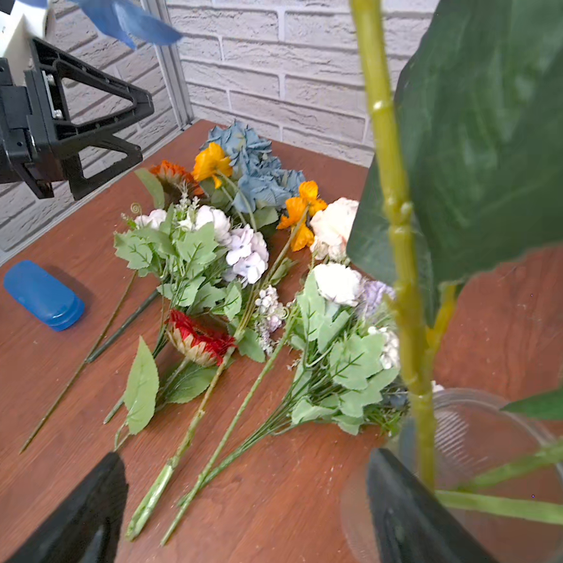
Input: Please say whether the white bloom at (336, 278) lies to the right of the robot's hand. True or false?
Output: true
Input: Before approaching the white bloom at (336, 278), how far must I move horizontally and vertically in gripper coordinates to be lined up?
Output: 0.094 meters right / 0.053 meters down
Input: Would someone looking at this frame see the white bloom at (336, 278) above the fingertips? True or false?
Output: true
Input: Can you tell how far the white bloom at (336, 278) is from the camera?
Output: about 0.320 meters
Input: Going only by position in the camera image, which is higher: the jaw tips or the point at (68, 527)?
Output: the jaw tips
